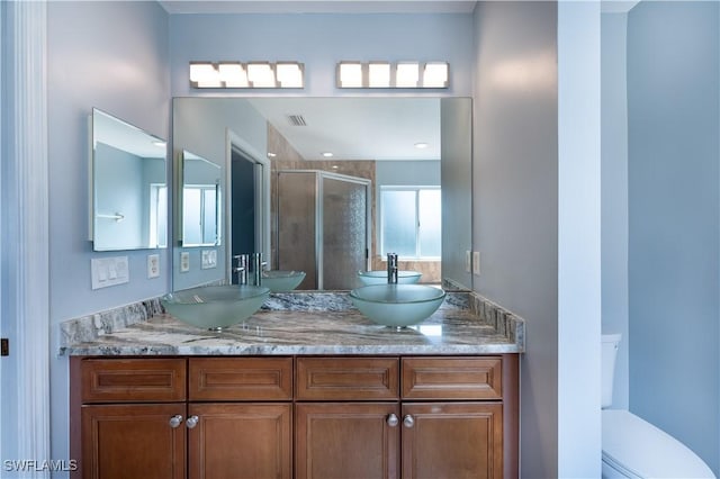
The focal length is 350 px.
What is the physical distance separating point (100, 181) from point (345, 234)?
113cm

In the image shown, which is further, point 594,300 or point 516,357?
point 516,357

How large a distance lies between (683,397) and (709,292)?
21.0 inches

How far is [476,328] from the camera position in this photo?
152 centimetres

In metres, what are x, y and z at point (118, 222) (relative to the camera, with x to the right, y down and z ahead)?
(-1.03, -0.07, 1.50)

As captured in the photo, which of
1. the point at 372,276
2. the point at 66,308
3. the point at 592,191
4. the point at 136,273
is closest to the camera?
the point at 592,191

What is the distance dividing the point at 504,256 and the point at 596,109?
2.03 ft

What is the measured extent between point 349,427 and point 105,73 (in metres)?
1.73

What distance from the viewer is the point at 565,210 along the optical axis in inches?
41.5

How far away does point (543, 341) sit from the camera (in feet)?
3.73

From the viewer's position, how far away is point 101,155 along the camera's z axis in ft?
4.66

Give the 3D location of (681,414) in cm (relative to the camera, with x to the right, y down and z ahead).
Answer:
(157, 85, 171)

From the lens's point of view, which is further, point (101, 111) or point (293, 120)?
point (293, 120)

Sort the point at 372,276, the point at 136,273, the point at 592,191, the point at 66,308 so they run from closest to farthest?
1. the point at 592,191
2. the point at 66,308
3. the point at 136,273
4. the point at 372,276

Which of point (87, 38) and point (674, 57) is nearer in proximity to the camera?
point (87, 38)

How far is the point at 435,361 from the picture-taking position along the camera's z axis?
1312mm

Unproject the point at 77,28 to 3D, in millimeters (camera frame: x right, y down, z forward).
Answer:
(-1072, -799, 1331)

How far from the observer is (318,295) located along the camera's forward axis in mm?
1940

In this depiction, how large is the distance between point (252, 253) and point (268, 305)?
0.30 meters

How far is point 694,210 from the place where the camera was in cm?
165

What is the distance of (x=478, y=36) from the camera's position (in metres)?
1.76

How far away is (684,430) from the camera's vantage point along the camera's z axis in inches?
67.2

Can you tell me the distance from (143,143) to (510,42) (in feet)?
5.46
